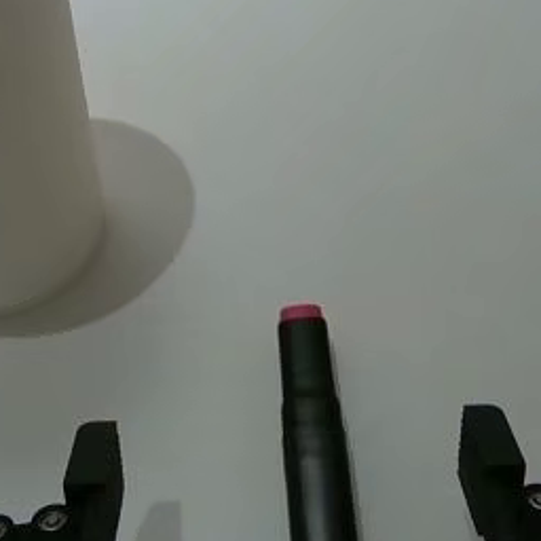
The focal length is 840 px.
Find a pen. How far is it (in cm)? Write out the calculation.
Pixel: (315, 472)
Edges: (285, 460), (350, 455)
Span in pixels = √((350 - 285)² + (460 - 455)²) = 65 px
Actual span ≈ 1.6 cm
Depth = focal length × actual span / span in pixels = 840 × 1.6 / 65 = 20.7 cm
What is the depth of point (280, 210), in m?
0.269
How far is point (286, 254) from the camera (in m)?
0.257
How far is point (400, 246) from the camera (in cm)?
25.6
